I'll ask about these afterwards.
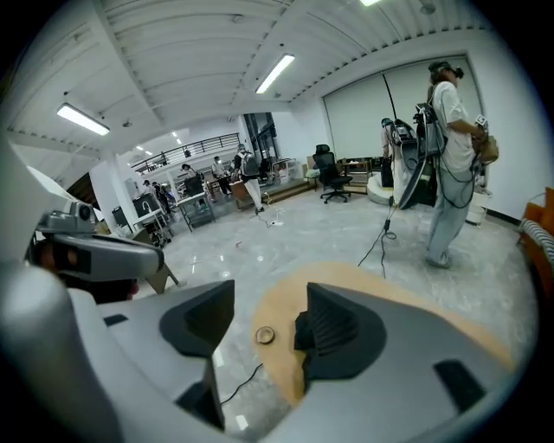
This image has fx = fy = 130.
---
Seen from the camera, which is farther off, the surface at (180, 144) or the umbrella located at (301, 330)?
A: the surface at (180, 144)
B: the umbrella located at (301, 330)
A
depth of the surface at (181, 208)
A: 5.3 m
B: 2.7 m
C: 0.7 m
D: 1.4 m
B
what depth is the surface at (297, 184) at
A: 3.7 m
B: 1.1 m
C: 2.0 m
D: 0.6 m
A
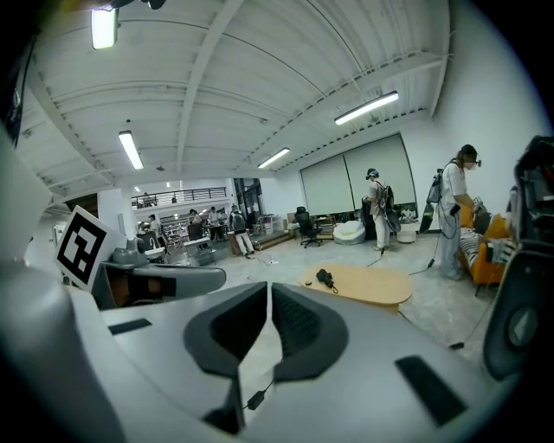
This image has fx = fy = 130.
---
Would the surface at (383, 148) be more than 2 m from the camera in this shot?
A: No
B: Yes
B
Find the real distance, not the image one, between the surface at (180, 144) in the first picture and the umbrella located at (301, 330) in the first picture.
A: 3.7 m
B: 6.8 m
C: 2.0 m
B
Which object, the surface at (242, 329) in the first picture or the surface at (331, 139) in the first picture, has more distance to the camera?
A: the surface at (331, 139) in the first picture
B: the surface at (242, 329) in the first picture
A
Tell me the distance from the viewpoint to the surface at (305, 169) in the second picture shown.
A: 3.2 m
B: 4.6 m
B
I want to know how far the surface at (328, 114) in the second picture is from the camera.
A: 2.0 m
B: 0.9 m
A
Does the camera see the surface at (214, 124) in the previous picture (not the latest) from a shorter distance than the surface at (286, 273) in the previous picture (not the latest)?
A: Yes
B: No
B
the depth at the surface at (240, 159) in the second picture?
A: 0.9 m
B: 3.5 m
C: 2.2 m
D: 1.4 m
B
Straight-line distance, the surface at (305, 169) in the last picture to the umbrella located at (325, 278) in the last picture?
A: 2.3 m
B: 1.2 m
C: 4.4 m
C
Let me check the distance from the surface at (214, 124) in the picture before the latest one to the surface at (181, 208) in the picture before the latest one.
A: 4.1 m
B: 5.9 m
A
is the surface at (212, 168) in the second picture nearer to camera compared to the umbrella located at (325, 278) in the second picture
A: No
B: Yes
A
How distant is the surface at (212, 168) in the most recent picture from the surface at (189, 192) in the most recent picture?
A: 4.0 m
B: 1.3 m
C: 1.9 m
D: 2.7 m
D
